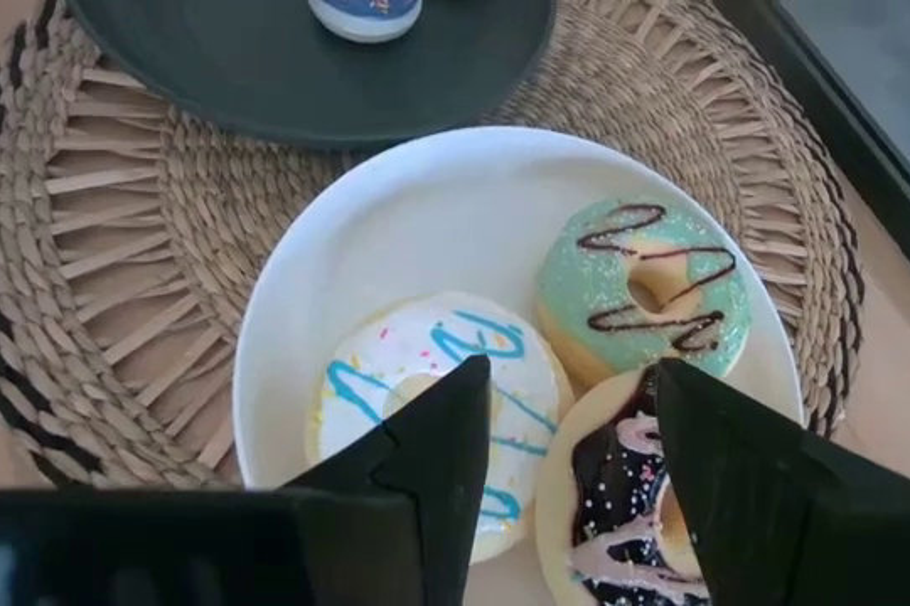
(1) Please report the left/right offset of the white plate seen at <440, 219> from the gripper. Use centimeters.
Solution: left by 4.4 cm
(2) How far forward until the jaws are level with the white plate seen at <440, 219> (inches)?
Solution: 4.7 in
